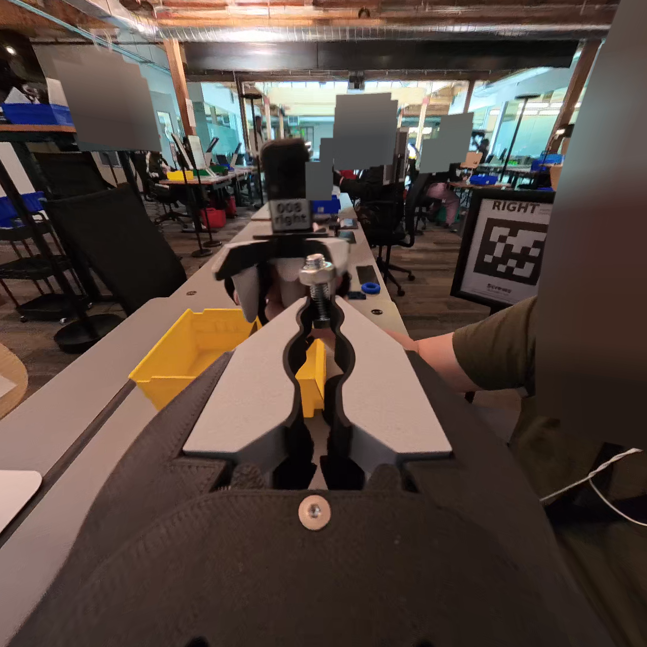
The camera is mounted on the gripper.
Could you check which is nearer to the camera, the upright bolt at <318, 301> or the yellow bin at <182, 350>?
The upright bolt is closest.

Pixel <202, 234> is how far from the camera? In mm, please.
I'd say 4232 millimeters.

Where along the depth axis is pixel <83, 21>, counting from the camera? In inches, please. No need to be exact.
It's about 178 inches away.

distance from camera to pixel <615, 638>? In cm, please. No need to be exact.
25 centimeters, roughly.

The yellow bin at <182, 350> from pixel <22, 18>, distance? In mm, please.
The distance is about 7898 millimeters.

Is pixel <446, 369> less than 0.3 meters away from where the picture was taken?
No.

